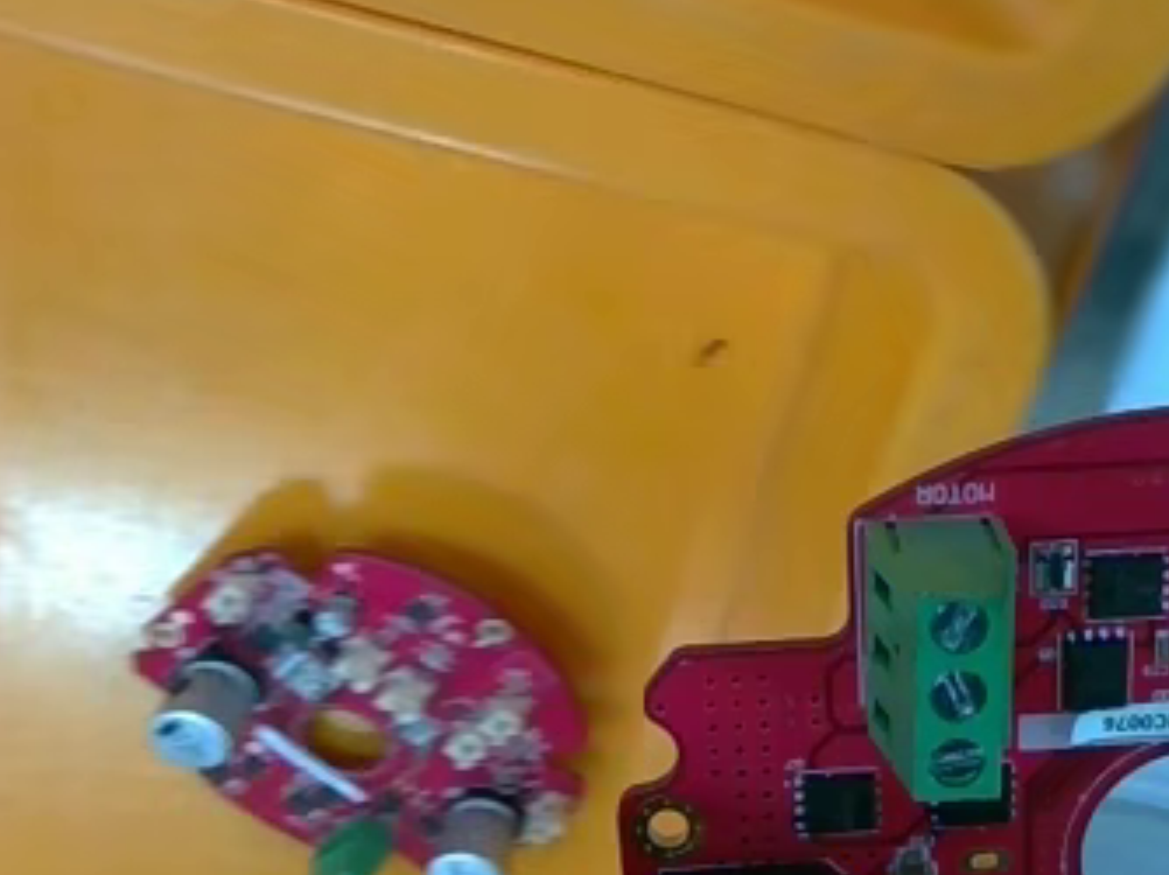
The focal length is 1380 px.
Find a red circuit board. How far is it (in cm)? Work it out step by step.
Location: (442, 691)
Edge pixels: (134, 660), (577, 745)
Size in pixels = sqrt((577 - 134)^2 + (745 - 660)^2) = 451 px
Actual size ≈ 9.3 cm
Distance from the camera = focal length * actual size / size in pixels = 1380 * 9.3 / 451 = 28.5 cm
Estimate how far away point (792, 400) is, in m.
0.266
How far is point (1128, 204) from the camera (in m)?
0.248
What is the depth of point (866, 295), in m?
0.254
